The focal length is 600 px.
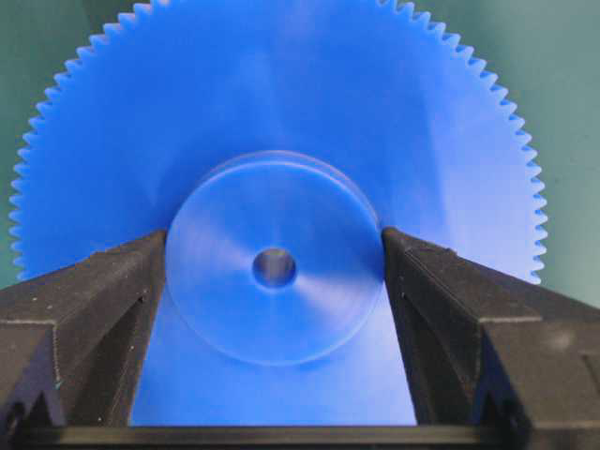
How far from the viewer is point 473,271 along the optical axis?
117 millimetres

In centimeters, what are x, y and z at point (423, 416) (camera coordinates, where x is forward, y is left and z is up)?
(12.9, -2.9, -4.3)

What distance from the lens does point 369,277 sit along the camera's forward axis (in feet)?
0.538

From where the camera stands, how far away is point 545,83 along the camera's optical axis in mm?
224

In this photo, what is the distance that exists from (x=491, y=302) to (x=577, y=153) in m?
0.149

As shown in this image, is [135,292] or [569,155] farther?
[569,155]

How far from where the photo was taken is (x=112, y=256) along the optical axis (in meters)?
0.141

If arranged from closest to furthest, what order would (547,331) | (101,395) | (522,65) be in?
(547,331) < (101,395) < (522,65)

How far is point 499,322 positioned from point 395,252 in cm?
4.9

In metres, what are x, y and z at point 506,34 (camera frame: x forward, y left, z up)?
(0.224, -0.082, 0.070)

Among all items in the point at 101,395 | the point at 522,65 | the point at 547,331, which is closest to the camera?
the point at 547,331

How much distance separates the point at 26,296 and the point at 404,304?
0.264 feet

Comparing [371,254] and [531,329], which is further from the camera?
[371,254]

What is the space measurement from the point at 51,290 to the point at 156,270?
4.6cm

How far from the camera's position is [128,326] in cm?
14.3

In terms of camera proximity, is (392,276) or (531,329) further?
(392,276)

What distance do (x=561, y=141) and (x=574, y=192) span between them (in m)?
0.021

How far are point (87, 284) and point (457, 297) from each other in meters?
0.071

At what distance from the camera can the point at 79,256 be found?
0.592 feet

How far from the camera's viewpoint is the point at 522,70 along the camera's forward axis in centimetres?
22.5

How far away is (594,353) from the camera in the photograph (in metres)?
0.087

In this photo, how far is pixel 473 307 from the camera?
0.331ft

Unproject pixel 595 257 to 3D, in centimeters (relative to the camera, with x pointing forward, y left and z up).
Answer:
(23.3, -12.0, -1.4)
